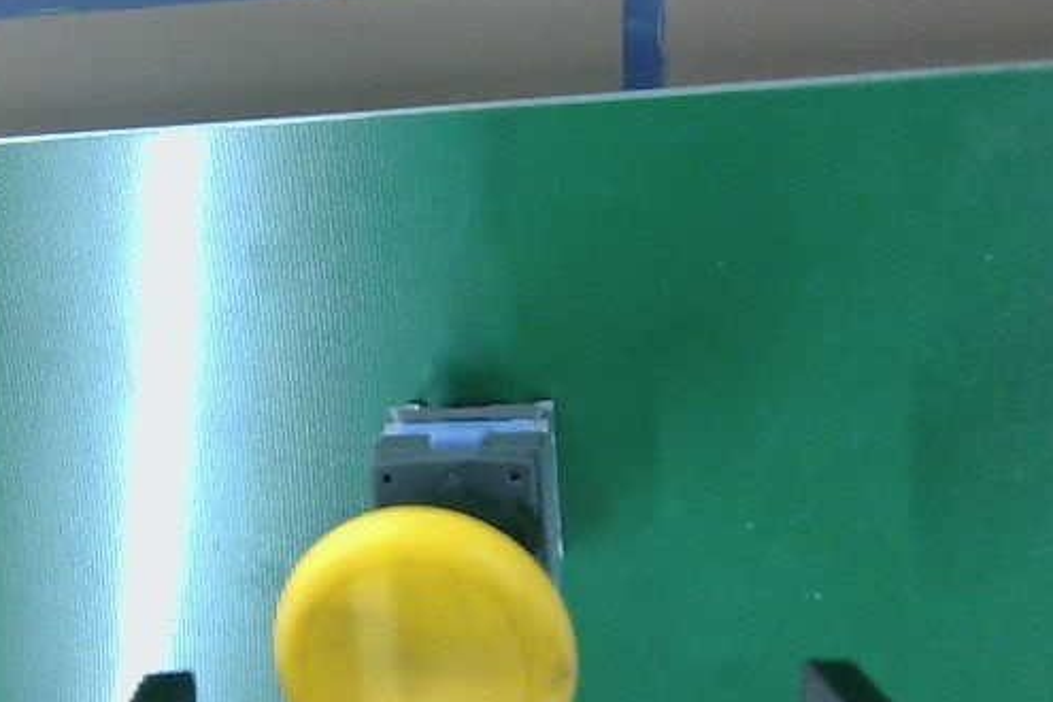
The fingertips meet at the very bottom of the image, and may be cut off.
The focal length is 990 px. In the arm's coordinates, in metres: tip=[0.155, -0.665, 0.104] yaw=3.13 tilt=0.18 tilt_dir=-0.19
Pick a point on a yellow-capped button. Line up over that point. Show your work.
Yellow-capped button: pixel (422, 639)
Where the gripper would land: (492, 685)
Error right in the image ≈ -0.010 m
Error up in the image ≈ 0.011 m
Image right, in the arm's axes = (cos(yaw), sin(yaw)) = (cos(3.13), sin(3.13)) = (-1.000, 0.012)
Image up, in the arm's axes = (-sin(yaw), cos(yaw)) = (-0.012, -1.000)
Move = error right × image right + error up × image up = -0.010 × (-1.000, 0.012) + 0.011 × (-0.012, -1.000) = (0.010, -0.011) m
Target = tip + move = (0.155, -0.665) + (0.010, -0.011) = (0.165, -0.676) m
Distance to move = √(0.010² + (-0.011)²) = 0.015 m
Lined up before the move (within 0.02 m)? 0.015 < 0.02, so yes
